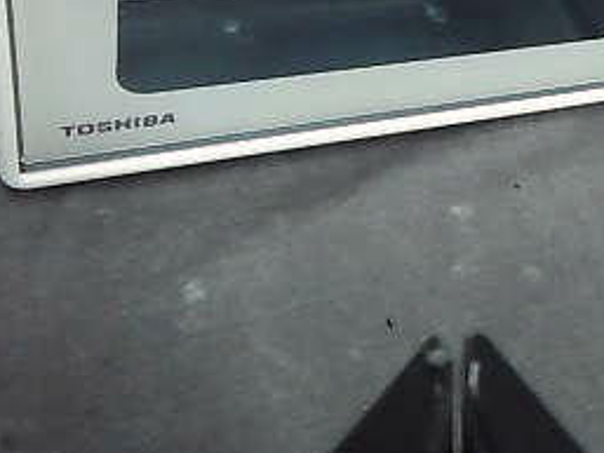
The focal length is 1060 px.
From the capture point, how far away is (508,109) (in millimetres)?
479

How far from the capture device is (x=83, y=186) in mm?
456

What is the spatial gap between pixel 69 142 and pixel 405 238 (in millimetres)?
146

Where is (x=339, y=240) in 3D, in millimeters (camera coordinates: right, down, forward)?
(16, 6, 459)

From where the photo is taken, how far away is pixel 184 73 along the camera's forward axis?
400mm

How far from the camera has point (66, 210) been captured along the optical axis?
0.45 metres

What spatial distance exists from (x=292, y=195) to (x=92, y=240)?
0.08 m

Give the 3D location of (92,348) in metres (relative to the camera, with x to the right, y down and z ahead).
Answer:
(-0.076, 0.044, 0.417)

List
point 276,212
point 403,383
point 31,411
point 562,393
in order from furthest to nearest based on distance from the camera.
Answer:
point 276,212, point 562,393, point 31,411, point 403,383

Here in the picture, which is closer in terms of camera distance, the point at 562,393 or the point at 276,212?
the point at 562,393

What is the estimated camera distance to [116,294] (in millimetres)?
430

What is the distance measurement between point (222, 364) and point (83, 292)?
60mm

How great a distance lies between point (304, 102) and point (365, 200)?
0.211 ft

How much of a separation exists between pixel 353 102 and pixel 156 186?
9.0cm

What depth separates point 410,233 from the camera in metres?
0.47

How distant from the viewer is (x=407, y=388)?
107 millimetres

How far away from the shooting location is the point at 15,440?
39.5 centimetres

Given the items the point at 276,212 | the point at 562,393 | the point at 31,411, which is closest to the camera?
the point at 31,411

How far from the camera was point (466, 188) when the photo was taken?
48.6 centimetres

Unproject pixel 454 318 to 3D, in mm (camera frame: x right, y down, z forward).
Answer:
(63, 38, 446)

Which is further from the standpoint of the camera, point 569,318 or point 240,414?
point 569,318

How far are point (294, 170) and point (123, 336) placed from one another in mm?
106
